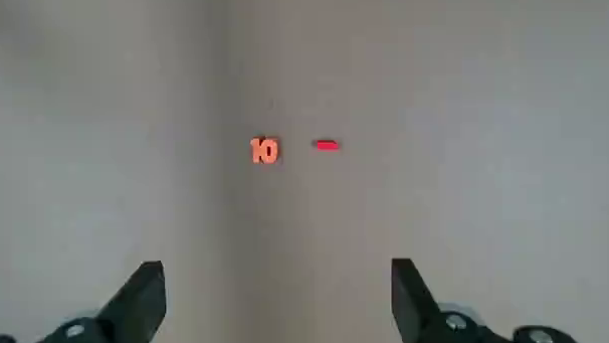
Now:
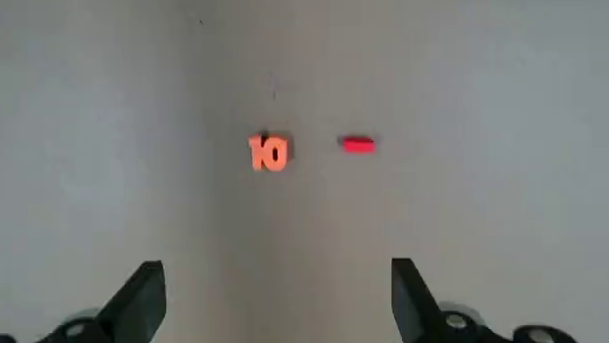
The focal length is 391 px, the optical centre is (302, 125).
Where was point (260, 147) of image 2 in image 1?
[258, 146]
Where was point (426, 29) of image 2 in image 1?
[367, 67]
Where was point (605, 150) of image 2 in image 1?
[493, 149]
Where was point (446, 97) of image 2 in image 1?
[383, 112]
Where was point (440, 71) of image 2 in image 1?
[378, 95]
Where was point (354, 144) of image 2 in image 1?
[324, 144]
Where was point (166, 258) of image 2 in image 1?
[186, 232]
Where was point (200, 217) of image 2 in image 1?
[214, 200]
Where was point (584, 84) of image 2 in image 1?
[472, 104]
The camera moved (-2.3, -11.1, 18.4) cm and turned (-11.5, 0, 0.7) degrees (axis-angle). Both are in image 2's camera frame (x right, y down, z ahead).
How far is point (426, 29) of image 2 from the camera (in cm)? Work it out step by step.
In image 1: (367, 67)
Lens distortion: small
With the camera's turn undone = (367, 67) rotated by (11.5, 0, -0.7) degrees = (369, -18)
Disparity in x = 369 - 426 = -57 px
Pixels from centre = 369 - 302 = 67 px
Depth = (focal length * move right - pixels from centre * move ahead) / disparity = (391 * (-2.3) - 67 * 18.4) / (-57) = (-899.3 - 1232.8) / (-57) = -2132.1 / (-57) = 37.4 cm
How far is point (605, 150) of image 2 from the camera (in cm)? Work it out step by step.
In image 1: (493, 149)
Lens distortion: small
With the camera's turn undone = (493, 149) rotated by (11.5, 0, -0.7) degrees = (494, 68)
Disparity in x = 494 - 605 = -111 px
Pixels from centre = 494 - 302 = 192 px
Depth = (focal length * move right - pixels from centre * move ahead) / disparity = (391 * (-2.3) - 192 * 18.4) / (-111) = (-899.3 - 3532.8) / (-111) = -4432.1 / (-111) = 39.9 cm
